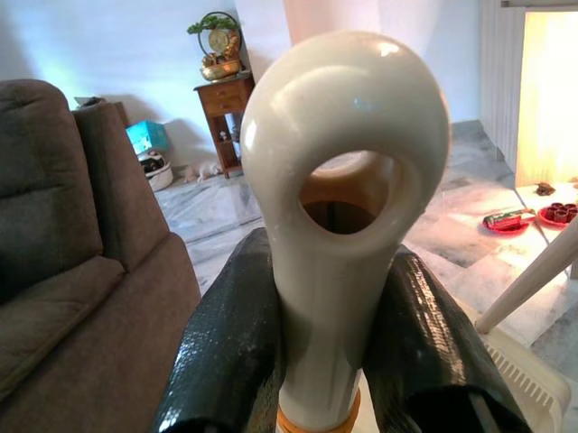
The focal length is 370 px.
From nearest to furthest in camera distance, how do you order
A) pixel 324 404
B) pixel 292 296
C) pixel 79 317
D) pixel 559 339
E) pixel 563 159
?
pixel 292 296 < pixel 324 404 < pixel 79 317 < pixel 559 339 < pixel 563 159

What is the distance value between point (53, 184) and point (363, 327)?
0.866 metres

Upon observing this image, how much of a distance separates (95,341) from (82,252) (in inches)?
7.52

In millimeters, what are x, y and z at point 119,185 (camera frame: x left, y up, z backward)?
(404, 70, -856)

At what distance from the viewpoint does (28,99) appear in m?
0.754

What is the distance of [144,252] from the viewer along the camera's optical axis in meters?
0.905

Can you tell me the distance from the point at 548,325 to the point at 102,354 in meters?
1.132

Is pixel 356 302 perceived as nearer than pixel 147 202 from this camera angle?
Yes

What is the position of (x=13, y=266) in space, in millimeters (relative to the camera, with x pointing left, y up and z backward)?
(577, -105, -757)

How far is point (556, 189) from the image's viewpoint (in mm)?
1584

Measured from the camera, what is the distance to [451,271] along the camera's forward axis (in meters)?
1.311

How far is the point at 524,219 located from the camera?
56.08 inches

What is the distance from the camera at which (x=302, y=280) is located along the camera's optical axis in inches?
2.45

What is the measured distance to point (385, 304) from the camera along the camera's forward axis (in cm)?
7.0

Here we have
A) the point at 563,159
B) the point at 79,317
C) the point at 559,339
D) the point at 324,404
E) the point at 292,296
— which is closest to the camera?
the point at 292,296

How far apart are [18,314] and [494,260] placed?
138.2 cm

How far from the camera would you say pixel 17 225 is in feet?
2.478

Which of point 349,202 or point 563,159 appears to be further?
point 563,159

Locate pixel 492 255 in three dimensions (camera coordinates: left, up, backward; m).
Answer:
(-0.720, -0.146, -1.333)

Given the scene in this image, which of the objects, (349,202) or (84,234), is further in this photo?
(84,234)

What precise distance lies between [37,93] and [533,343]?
4.357 feet

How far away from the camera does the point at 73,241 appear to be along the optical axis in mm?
785
